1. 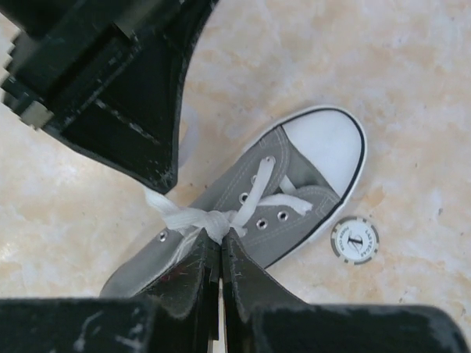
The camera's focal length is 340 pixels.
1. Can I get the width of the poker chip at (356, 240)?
4.0 centimeters.
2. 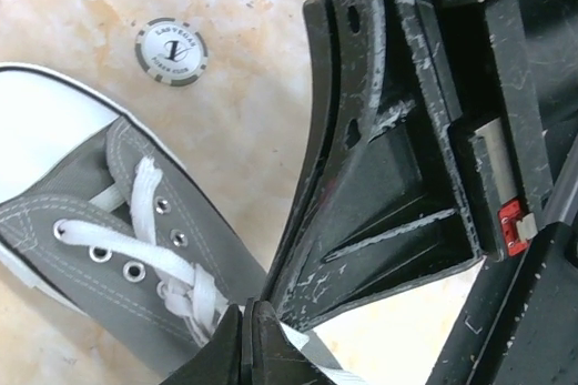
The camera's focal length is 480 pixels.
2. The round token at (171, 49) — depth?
26.6 centimeters.
